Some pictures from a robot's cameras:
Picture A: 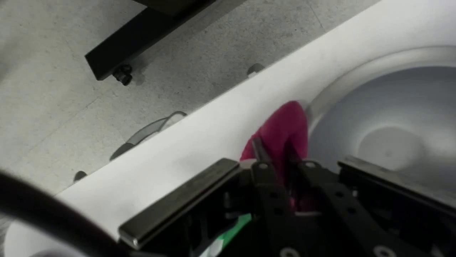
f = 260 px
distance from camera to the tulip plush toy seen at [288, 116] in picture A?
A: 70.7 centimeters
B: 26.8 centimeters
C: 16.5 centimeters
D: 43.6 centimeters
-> C
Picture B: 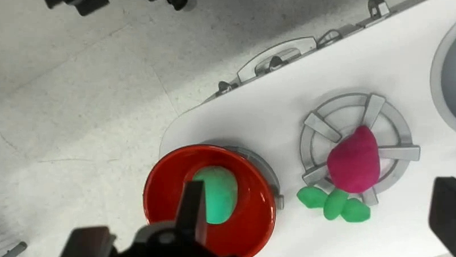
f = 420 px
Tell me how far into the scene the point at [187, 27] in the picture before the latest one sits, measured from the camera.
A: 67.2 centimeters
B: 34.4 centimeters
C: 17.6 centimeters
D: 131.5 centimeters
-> A
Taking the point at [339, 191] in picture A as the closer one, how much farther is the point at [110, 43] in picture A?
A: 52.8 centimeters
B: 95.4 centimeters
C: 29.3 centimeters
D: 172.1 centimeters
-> A
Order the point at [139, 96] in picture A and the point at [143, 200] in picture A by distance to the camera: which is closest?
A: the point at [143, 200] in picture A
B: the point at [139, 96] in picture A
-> A
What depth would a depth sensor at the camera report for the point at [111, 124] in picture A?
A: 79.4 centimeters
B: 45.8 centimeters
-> A
